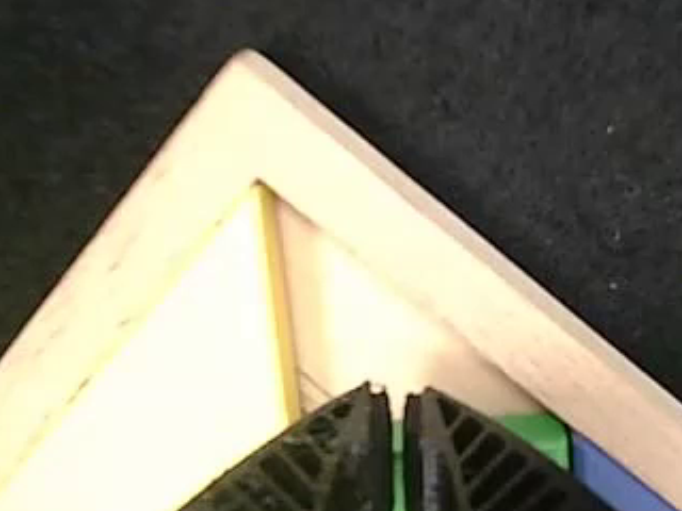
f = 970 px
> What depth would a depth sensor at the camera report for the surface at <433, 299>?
12.9 cm
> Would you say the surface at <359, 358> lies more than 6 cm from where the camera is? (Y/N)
Y
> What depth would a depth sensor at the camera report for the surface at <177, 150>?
12.9 cm
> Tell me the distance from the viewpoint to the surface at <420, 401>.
12.3 cm
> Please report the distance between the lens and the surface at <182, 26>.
12.6 cm
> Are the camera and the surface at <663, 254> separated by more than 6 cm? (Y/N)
Y
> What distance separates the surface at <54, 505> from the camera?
14.7 cm
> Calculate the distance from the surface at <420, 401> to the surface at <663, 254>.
3.8 cm
